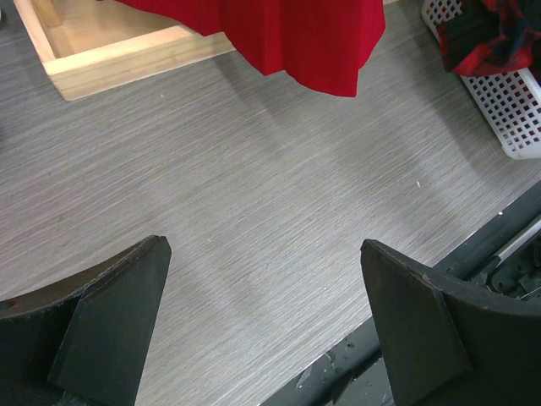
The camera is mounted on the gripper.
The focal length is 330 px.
the red skirt offset left or right of the jaws (cm) = right by 4.7
left/right shift for the cloth at pixel <489, 40> (cm) = right by 25.6
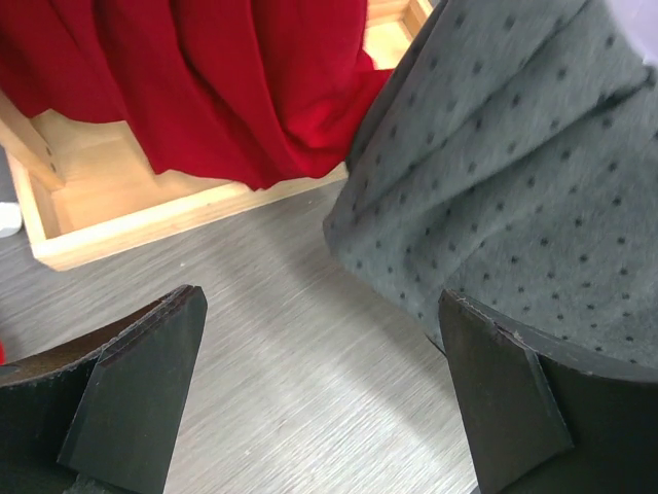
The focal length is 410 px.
the cloth at pixel <504, 160> offset left or right of the jaws (cm) = right by 9.9
left/right shift for the wooden rack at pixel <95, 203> (cm) = left by 26.1
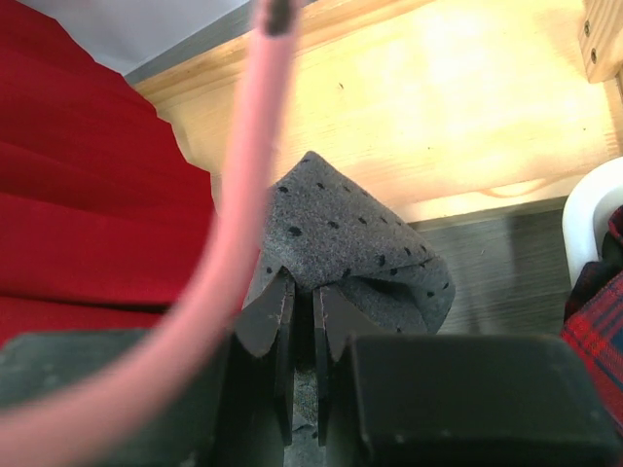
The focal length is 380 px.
the cloth at pixel <594, 310> offset left or right of the jaws (cm) = right by 13.6
